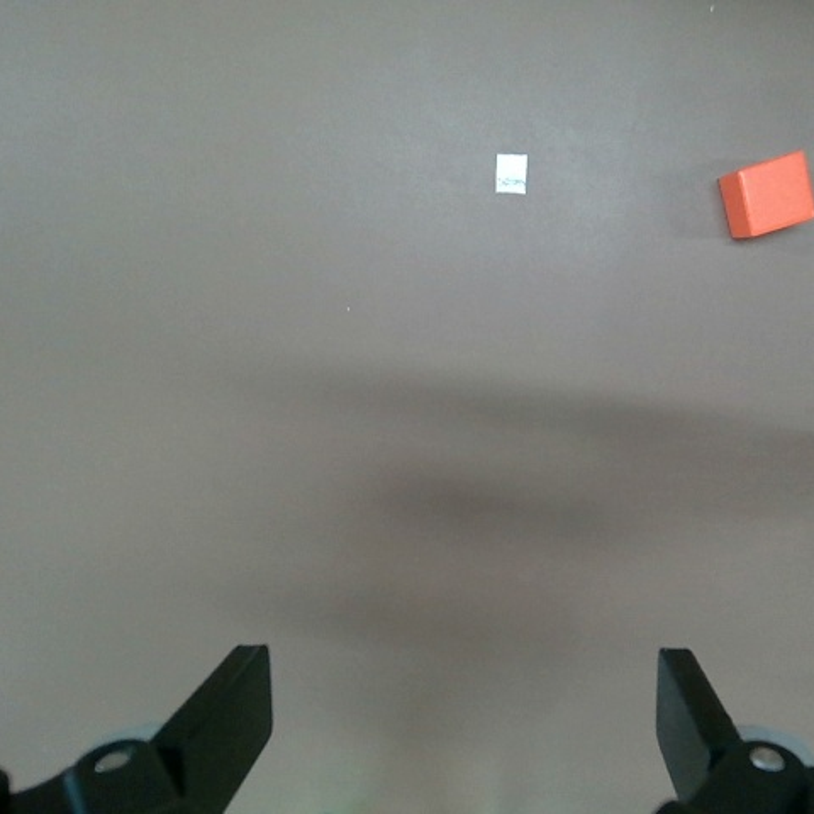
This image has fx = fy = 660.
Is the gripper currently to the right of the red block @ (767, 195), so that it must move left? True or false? False
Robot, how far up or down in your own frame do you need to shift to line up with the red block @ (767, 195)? 193 mm up
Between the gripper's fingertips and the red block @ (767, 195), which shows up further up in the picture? The red block @ (767, 195)
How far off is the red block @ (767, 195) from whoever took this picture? Roughly 477 mm
